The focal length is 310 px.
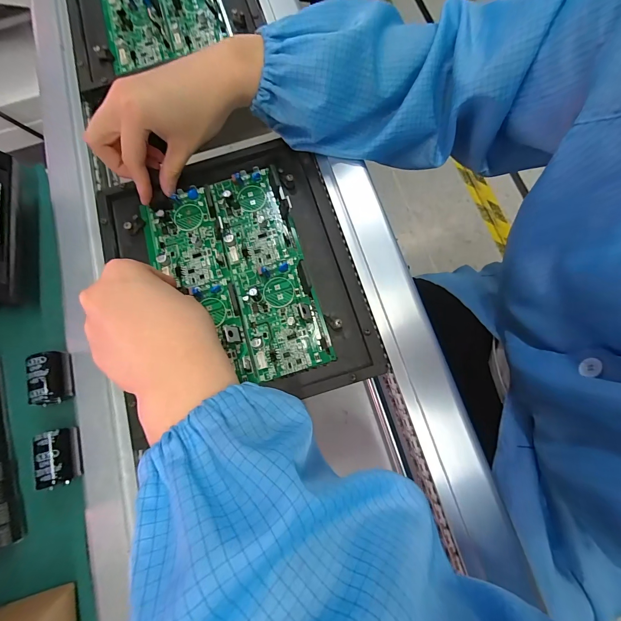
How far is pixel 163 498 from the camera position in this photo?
13.6cm

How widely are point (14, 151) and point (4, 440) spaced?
597 millimetres

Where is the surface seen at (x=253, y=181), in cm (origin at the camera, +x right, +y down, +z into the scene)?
(-6.2, -14.0, 33.5)

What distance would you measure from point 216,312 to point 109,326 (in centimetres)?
11.5

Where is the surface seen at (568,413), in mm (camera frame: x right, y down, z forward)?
(230, 92, 275)

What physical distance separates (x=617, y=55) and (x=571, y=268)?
0.154 meters

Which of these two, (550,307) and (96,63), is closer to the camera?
(550,307)

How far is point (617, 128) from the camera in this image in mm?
211

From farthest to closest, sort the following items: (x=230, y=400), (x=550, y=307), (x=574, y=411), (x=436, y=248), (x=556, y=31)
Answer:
(x=436, y=248)
(x=550, y=307)
(x=574, y=411)
(x=556, y=31)
(x=230, y=400)

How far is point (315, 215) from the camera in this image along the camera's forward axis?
1.050ft

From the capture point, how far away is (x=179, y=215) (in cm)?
32.9

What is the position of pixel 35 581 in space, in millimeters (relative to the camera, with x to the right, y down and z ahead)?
(-218, 214, 245)

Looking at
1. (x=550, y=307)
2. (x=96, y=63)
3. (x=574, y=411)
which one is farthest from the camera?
(x=96, y=63)

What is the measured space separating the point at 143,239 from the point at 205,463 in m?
0.273

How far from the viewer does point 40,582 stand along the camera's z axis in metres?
0.246

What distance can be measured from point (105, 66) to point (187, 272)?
0.304 meters

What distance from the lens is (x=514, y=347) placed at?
36.1 cm

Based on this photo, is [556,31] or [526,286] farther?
[526,286]

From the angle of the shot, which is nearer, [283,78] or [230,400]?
[230,400]

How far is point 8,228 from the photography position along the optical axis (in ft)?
0.929

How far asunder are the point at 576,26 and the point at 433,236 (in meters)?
0.932

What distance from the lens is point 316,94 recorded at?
0.882 ft

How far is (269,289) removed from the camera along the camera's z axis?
30.5cm
